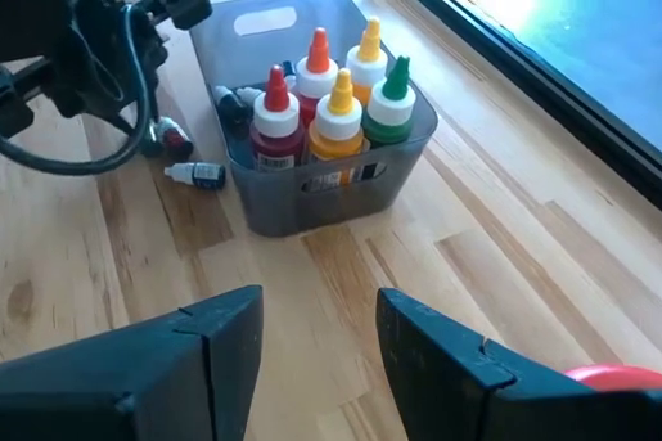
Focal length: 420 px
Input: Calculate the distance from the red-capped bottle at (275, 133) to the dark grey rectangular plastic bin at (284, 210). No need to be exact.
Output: 6cm
